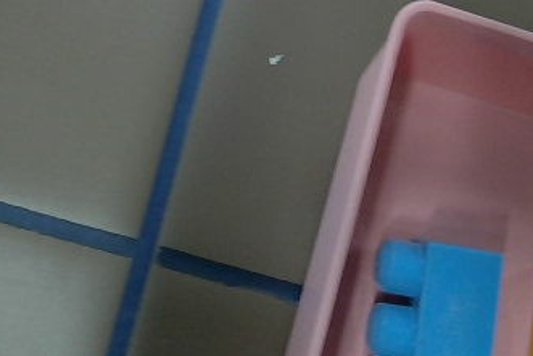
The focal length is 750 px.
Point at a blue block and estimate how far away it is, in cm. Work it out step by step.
Location: (443, 335)
Edges: (368, 337), (491, 351)
Size in pixels = √((491 - 368)² + (351 - 337)²) = 124 px
Physical size ≈ 5.9 cm
Distance = focal length · physical size / size in pixels = 750 · 5.9 / 124 = 35.7 cm
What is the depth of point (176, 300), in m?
0.385
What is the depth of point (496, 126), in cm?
40.7
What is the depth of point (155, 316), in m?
0.383
